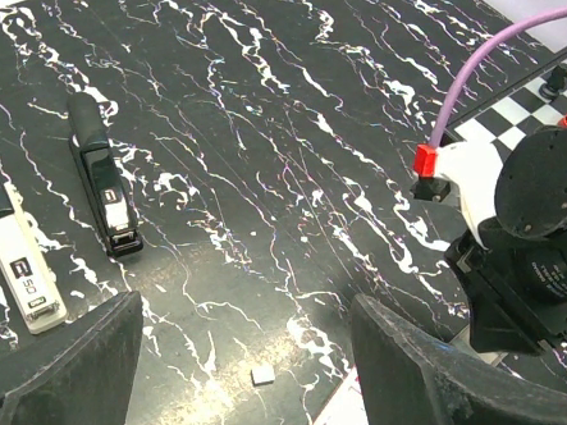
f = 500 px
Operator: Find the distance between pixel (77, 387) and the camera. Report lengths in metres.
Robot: around 0.090 m
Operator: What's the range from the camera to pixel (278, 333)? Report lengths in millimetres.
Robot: around 424 mm
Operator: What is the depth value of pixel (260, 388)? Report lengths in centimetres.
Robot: around 39.5 cm
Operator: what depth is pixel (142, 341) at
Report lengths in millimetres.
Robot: around 398 mm
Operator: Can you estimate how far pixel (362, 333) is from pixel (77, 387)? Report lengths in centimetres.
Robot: around 7.4 cm
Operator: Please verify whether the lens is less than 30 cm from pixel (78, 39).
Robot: no
